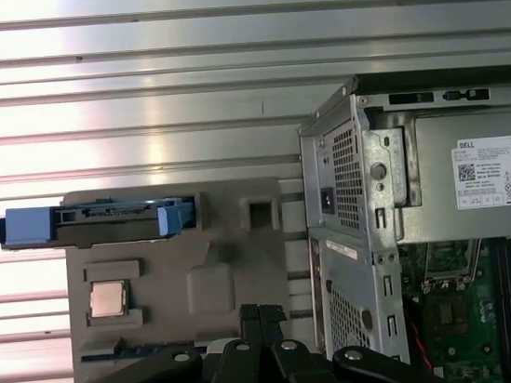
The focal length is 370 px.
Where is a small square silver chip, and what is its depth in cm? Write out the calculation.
Pixel: (108, 294)
Endpoints: (90, 299), (126, 299)
Apparent size = 126 − 90 = 36 px
Physical size ≈ 3.4 cm
Distance = focal length × physical size ÷ apparent size = 370 × 3.4 ÷ 36 = 34.9 cm
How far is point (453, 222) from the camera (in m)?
0.222
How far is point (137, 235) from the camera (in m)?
0.220
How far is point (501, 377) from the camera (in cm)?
35.7
